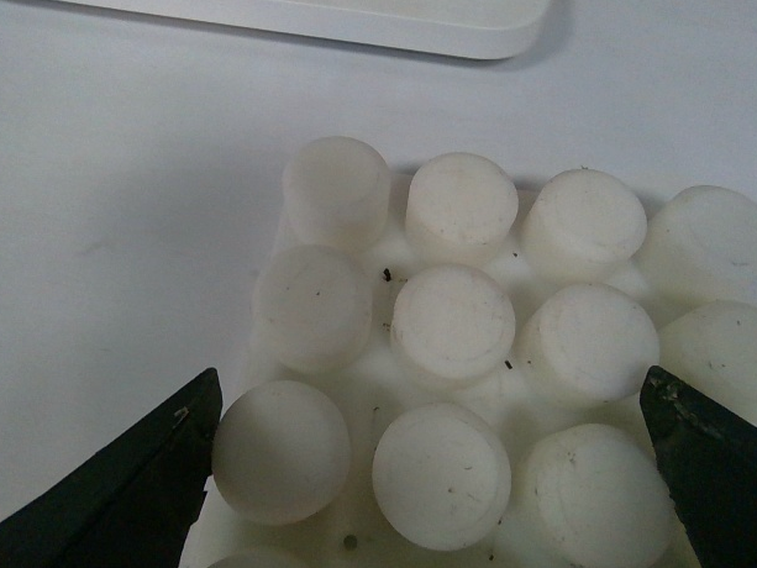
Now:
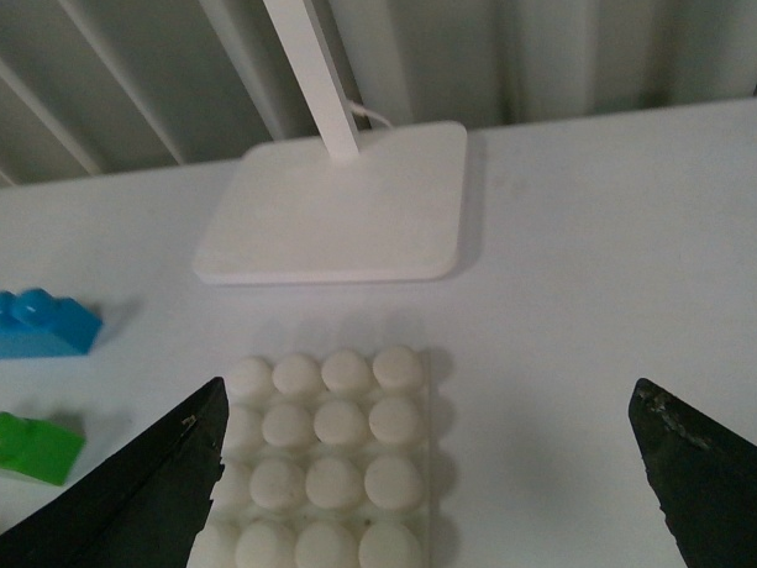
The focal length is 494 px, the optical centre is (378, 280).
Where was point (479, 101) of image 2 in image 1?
out of view
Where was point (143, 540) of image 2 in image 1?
on the gripper
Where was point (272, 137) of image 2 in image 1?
out of view
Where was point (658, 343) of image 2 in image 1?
out of view
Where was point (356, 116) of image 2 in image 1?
out of view
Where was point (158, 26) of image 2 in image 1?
out of view
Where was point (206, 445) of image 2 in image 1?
on the gripper
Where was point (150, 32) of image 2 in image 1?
out of view
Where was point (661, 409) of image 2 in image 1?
on the gripper
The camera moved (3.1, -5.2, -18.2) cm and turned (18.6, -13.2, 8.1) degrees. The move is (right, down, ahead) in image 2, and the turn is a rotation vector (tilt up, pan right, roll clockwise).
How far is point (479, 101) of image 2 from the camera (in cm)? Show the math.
Same point in image 1: out of view, so can't triangulate
Depth by eye ~ 48.1 cm
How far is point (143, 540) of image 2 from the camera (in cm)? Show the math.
Same point in image 1: it moves with the camera, so can't triangulate
Depth by eye ~ 7.1 cm
